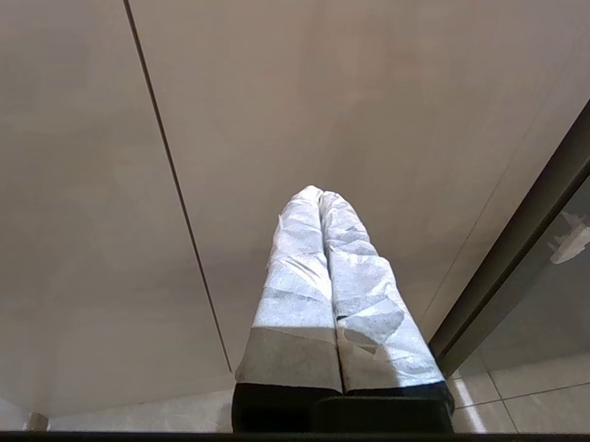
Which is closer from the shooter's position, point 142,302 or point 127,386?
point 142,302

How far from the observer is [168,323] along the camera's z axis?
2.130 feet

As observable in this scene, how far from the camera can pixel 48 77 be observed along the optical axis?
1.058 ft

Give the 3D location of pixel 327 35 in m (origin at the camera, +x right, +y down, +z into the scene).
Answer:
(0.028, -0.162, 0.350)

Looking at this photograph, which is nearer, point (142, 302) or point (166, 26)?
point (166, 26)

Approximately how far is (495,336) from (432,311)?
0.405ft

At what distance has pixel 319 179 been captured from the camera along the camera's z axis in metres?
0.474

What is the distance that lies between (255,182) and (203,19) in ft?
0.610

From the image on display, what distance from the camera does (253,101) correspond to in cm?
38.2

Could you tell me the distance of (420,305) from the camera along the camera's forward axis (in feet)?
2.605

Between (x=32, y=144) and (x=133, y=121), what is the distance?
0.314 ft

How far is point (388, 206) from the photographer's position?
1.780 feet

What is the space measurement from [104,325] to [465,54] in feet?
1.994

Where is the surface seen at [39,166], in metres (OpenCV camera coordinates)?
(-0.250, -0.054, 0.381)

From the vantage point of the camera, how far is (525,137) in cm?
49.6

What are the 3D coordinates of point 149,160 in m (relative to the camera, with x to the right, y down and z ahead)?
(-0.149, -0.062, 0.406)

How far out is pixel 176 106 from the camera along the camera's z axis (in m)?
0.369

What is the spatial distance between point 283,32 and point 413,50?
0.127 metres

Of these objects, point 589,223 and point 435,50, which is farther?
point 589,223

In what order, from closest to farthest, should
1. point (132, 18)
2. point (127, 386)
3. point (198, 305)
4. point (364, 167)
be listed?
1. point (132, 18)
2. point (364, 167)
3. point (198, 305)
4. point (127, 386)

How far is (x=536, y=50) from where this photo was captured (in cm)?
40.5

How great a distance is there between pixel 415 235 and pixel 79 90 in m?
0.477

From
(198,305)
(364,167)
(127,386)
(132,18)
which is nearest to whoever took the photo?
(132,18)
